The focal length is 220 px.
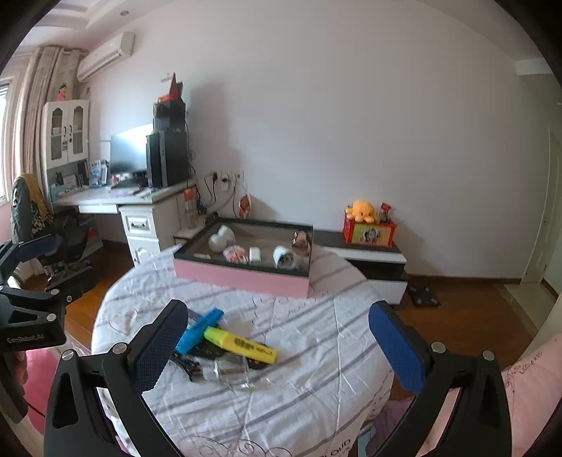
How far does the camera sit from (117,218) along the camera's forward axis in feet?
5.86

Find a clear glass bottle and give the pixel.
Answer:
[230,370]

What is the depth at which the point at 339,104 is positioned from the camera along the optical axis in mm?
1170

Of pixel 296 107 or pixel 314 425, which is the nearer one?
pixel 314 425

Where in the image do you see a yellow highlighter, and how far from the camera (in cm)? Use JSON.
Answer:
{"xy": [241, 345], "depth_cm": 26.0}

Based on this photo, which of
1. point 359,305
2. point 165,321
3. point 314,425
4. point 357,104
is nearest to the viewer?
point 165,321

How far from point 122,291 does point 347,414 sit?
0.45 m

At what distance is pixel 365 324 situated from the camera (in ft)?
1.05

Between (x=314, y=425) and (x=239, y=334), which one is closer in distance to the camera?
(x=314, y=425)

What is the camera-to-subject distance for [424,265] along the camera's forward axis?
151.4cm

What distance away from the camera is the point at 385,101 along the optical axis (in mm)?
1102

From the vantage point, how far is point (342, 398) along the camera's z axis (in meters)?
0.20

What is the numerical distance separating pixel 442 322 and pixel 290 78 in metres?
1.98

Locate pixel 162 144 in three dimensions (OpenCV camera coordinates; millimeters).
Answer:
(-688, -585, 1091)

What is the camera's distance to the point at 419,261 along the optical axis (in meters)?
1.51

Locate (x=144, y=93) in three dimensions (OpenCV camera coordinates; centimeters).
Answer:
(-111.6, -124.2, 125.6)

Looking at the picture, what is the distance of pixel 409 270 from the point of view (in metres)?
1.55

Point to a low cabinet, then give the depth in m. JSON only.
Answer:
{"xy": [365, 256], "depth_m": 1.188}

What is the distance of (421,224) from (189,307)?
165.8cm

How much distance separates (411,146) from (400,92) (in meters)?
0.40
